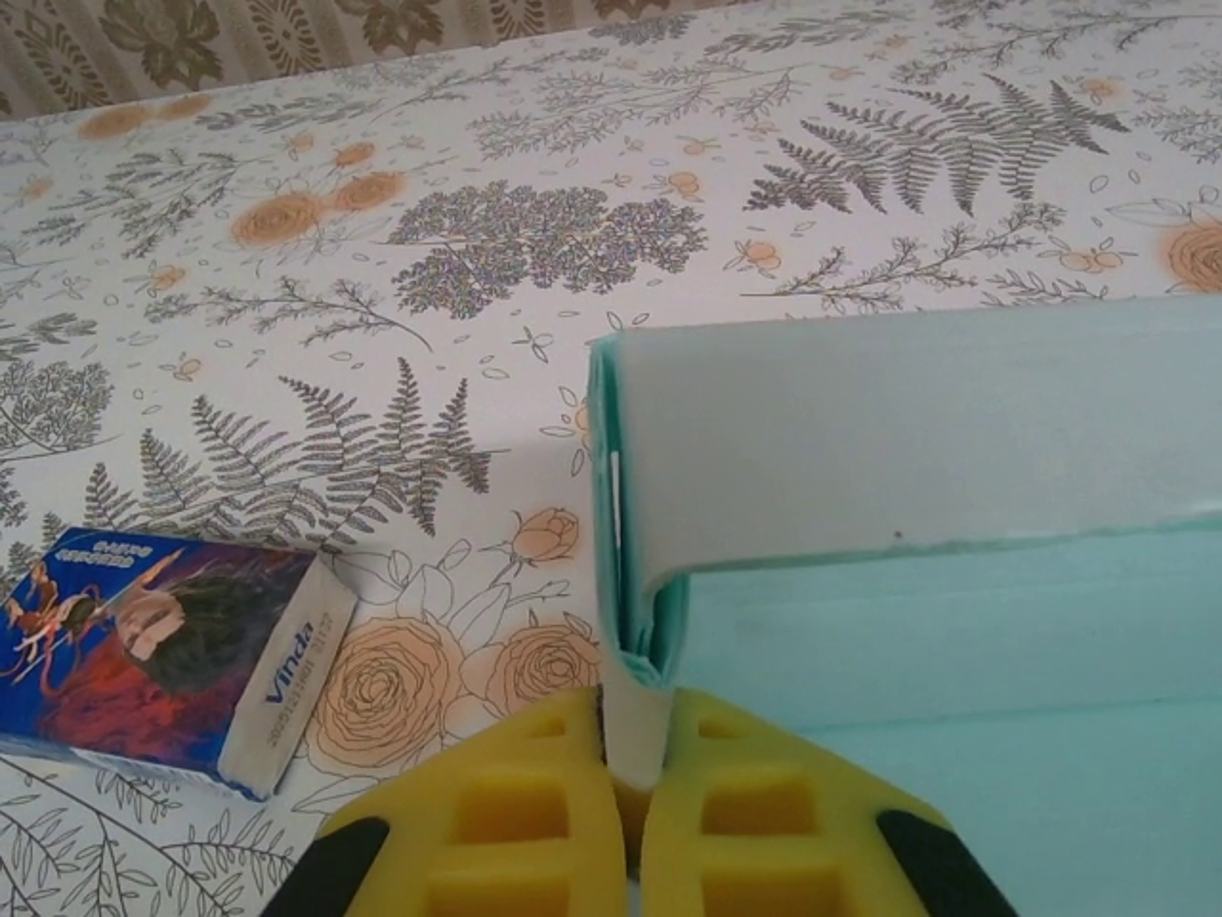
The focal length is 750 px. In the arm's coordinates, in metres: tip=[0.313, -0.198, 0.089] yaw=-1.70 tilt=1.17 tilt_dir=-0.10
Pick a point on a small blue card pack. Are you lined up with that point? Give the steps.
Small blue card pack: at (163, 658)
Spot straight below the gripper: (631, 731)
Gap right in the picture ≈ -0.107 m
Gap up in the picture ≈ 0.039 m
Picture right, in the arm's axes = (cos(yaw), sin(yaw)) = (cos(-1.70), sin(-1.70)) = (-0.129, -0.992)
Picture up, in the arm's axes = (-sin(yaw), cos(yaw)) = (0.992, -0.129)
Move = gap right × picture right + gap up × picture up = -0.107 × (-0.129, -0.992) + 0.039 × (0.992, -0.129) = (0.052, 0.101) m
New position = tip + move = (0.313, -0.198) + (0.052, 0.101) = (0.365, -0.097) m
Length of the move = √(0.052² + 0.101²) = 0.114 m
Lined up (within 0.02 m)? 0.114 ≥ 0.02, so no
